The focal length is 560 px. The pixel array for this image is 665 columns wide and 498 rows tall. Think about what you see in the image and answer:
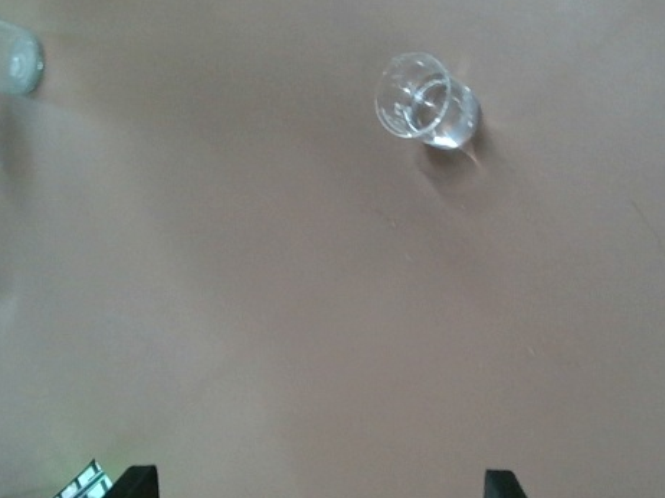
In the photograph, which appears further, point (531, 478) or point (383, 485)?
point (383, 485)

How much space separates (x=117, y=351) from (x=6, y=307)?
203 mm

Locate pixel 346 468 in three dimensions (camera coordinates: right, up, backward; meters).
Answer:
(0.011, -0.170, -0.423)

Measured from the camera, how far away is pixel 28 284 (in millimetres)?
650

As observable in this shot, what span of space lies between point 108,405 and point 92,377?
3.5 centimetres

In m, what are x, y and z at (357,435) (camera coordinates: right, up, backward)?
(0.019, -0.142, -0.417)

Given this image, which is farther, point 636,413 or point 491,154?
point 491,154

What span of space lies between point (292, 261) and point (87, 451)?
343 millimetres

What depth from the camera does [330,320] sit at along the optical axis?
1.411ft

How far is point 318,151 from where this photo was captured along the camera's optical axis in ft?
1.43

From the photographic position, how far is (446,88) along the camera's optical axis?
1.221ft

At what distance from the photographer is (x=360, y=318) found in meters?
0.42

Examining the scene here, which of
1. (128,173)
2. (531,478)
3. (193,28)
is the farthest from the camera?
(128,173)

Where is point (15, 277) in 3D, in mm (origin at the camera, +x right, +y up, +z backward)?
(-369, -33, -664)

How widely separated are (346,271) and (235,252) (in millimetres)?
111

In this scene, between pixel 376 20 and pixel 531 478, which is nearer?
pixel 531 478

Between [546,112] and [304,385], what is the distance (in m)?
0.27

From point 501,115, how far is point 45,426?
0.59 meters

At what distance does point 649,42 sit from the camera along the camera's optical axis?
1.028ft

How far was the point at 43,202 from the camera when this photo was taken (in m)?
0.63

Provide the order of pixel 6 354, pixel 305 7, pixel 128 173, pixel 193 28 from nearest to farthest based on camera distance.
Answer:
1. pixel 305 7
2. pixel 193 28
3. pixel 128 173
4. pixel 6 354

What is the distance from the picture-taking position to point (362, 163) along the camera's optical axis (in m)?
0.41

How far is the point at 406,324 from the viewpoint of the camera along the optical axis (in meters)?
0.40
